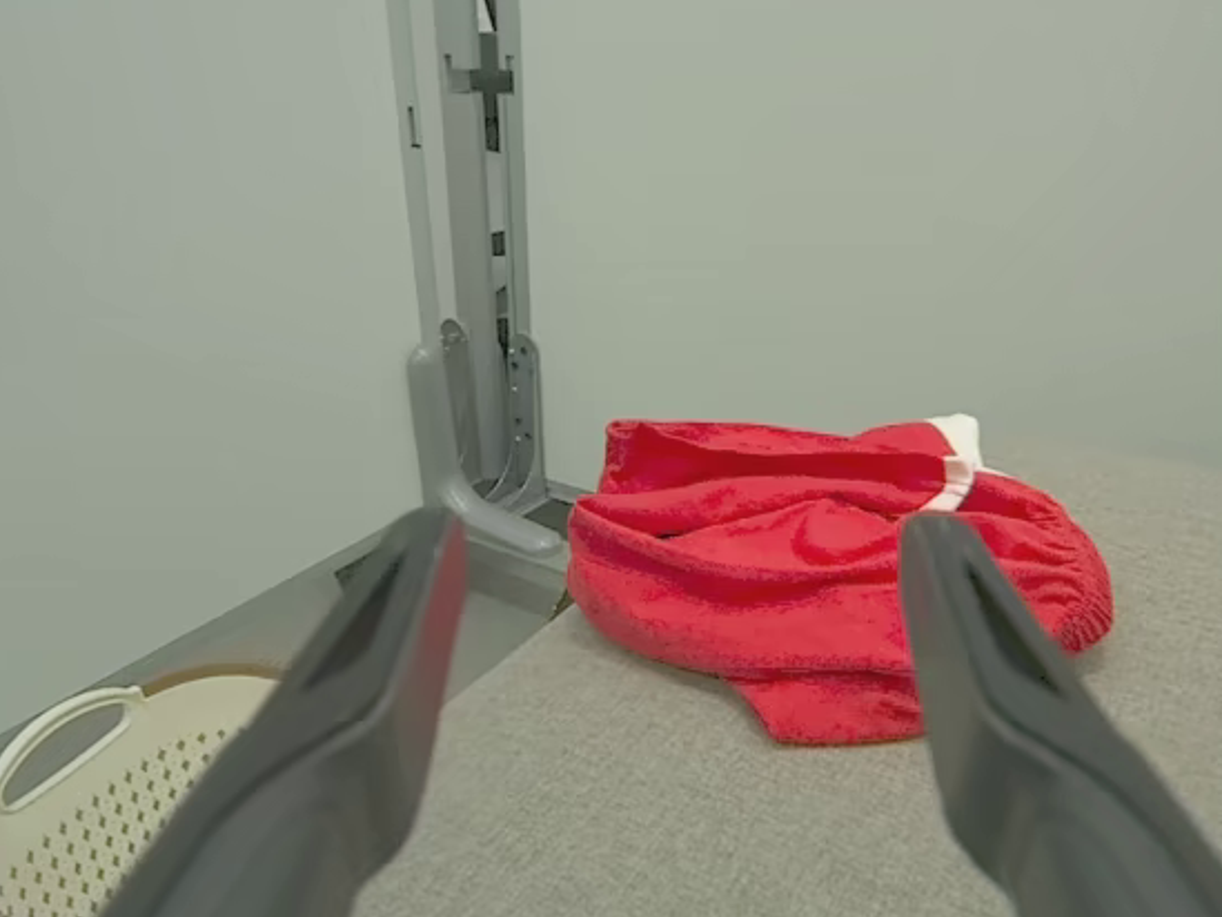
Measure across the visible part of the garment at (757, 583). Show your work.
Actual size ≈ 19.0 cm
Opposite edges: (566, 587), (1109, 576)
Apparent size = √((1109 − 566)² + (587 − 576)²) = 543 px
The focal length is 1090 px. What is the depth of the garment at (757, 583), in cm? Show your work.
Depth = focal length × actual size / apparent size = 1090 × 19.0 / 543 = 38.1 cm
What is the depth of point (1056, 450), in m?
0.549
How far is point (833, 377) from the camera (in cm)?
96.1
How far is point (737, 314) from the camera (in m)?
0.986
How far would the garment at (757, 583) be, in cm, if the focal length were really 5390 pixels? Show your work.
Depth = focal length × actual size / apparent size = 5390 × 19.0 / 543 = 188.6 cm
